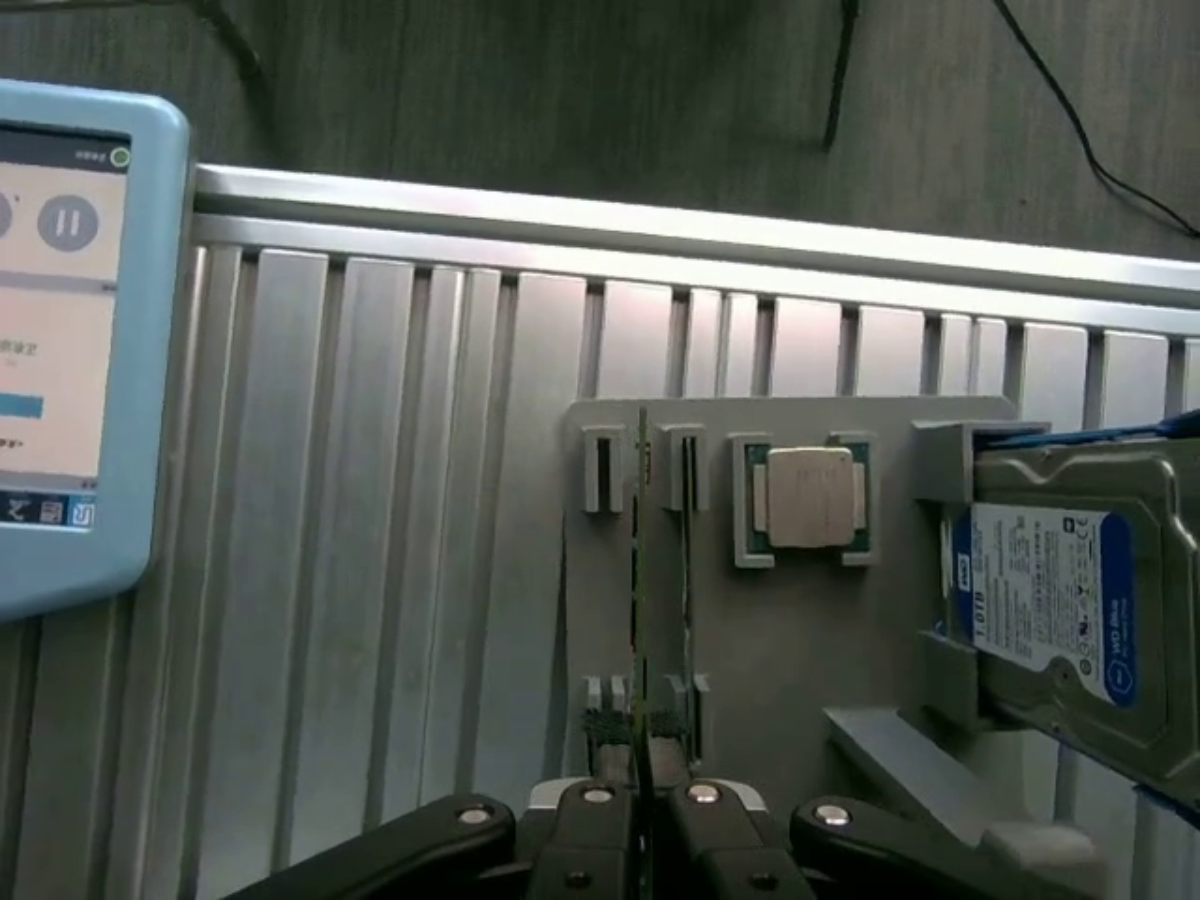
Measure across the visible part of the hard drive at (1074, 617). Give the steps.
Real span ≈ 10.0 cm
Edges: (1074, 445), (1074, 745)
Span in pixels = 745 − 445 = 300 px
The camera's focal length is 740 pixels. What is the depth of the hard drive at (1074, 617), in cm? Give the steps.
Distance = focal length × real span ÷ span in pixels = 740 × 10.0 ÷ 300 = 24.7 cm
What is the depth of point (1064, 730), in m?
0.249
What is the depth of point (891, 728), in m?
0.313
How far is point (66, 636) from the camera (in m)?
0.327
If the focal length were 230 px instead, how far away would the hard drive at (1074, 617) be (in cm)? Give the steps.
Distance = focal length × real span ÷ span in pixels = 230 × 10.0 ÷ 300 = 7.7 cm
